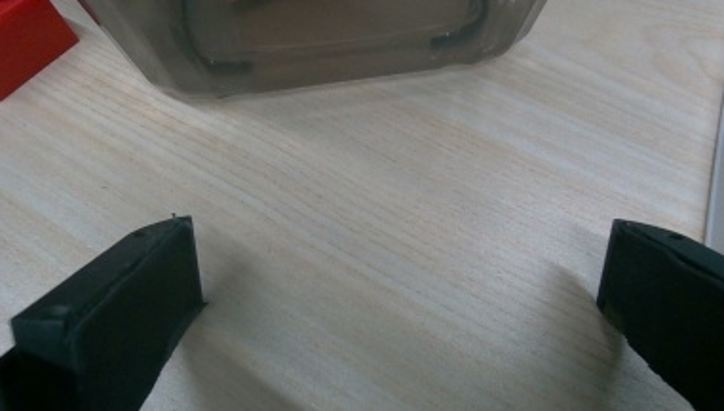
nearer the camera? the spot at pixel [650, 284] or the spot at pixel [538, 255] It looks like the spot at pixel [650, 284] is nearer.
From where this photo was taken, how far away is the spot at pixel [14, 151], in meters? It's roughly 0.12 metres from the lens.
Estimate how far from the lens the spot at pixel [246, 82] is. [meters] I'd estimate 0.13 metres.
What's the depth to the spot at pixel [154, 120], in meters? The spot at pixel [154, 120] sits about 0.12 metres away.
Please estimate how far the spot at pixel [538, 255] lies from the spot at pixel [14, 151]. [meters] Somewhere around 0.15 metres.
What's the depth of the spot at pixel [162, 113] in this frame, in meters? It's 0.12 metres away.
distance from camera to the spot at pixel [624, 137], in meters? About 0.12 metres from the camera.
